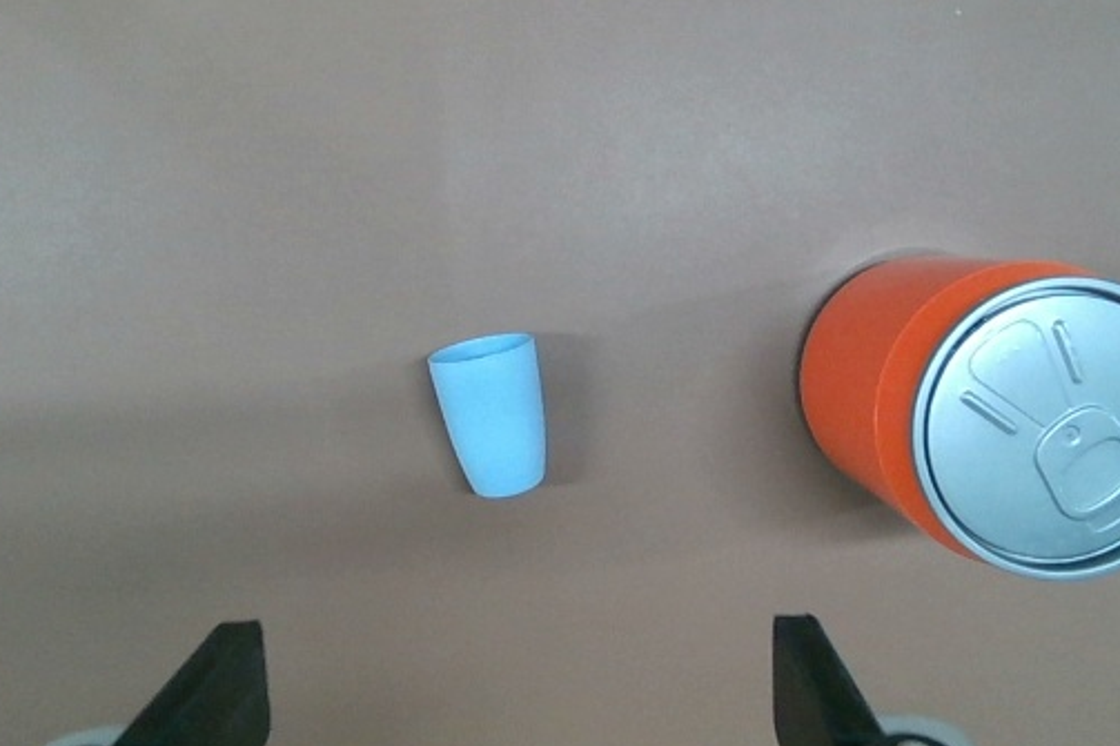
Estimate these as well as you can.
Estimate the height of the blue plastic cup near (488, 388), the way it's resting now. 5.7 centimetres.
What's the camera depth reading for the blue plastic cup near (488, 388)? 60.4 centimetres.
